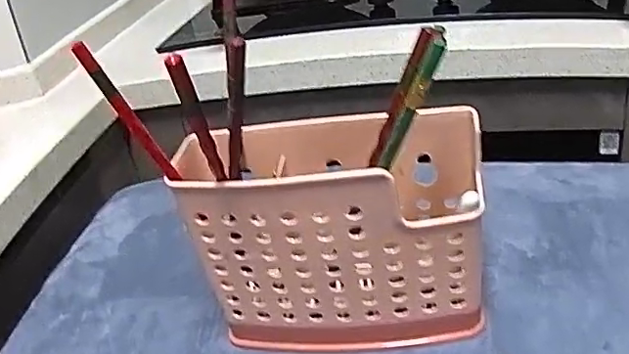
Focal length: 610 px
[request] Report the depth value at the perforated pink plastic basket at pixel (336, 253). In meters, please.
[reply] ~0.366 meters
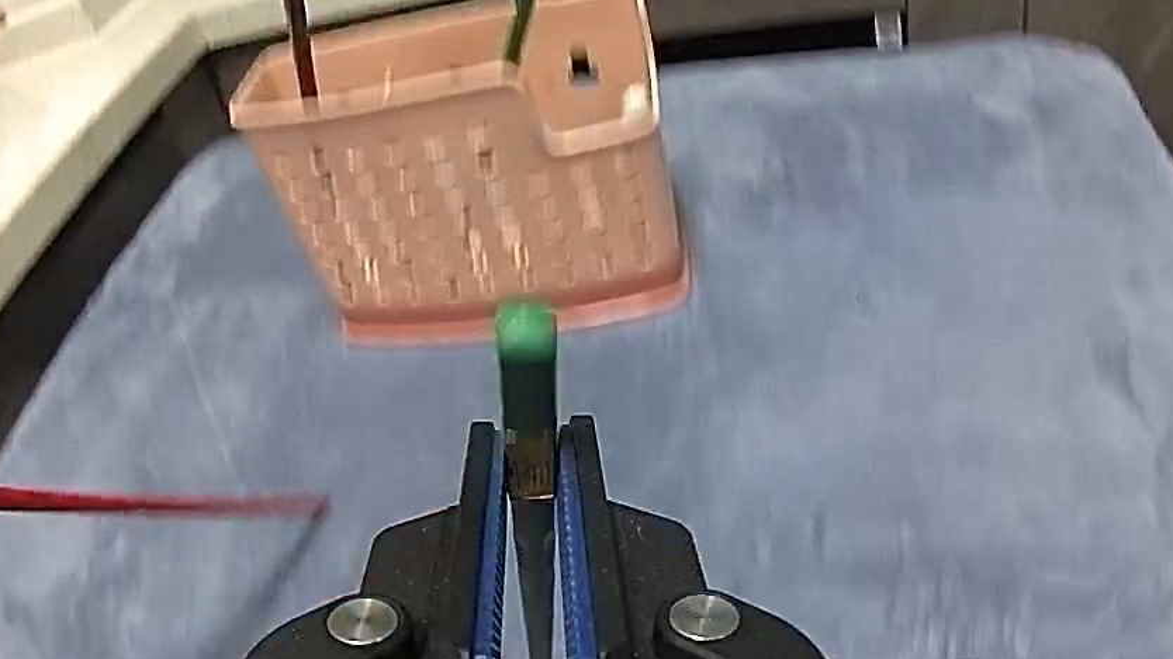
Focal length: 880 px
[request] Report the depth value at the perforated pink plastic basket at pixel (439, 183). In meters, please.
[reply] ~0.379 meters
